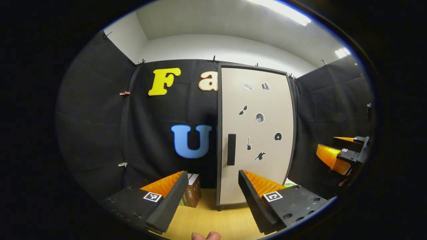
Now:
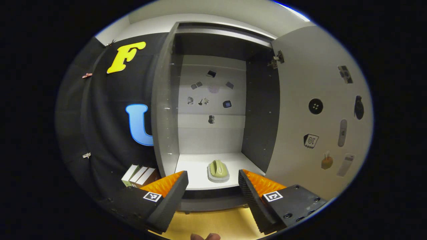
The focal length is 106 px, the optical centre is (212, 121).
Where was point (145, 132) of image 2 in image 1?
[188, 147]
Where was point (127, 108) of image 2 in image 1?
[173, 127]
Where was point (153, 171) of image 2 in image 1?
[197, 176]
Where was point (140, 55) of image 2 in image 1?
[179, 82]
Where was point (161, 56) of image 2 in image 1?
[221, 99]
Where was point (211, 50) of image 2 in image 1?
hidden
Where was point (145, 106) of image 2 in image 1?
[189, 127]
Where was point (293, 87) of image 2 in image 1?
[295, 112]
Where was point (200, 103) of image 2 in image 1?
hidden
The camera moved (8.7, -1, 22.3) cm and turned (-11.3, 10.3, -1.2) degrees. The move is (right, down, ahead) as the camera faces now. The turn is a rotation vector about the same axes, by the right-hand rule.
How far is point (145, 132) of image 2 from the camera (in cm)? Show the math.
In image 1: (188, 147)
Lens distortion: too large to triangulate
Depth by eye ≈ 59.7 cm
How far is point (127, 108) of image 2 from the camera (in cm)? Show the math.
In image 1: (173, 127)
Lens distortion: too large to triangulate
Depth by eye ≈ 53.3 cm
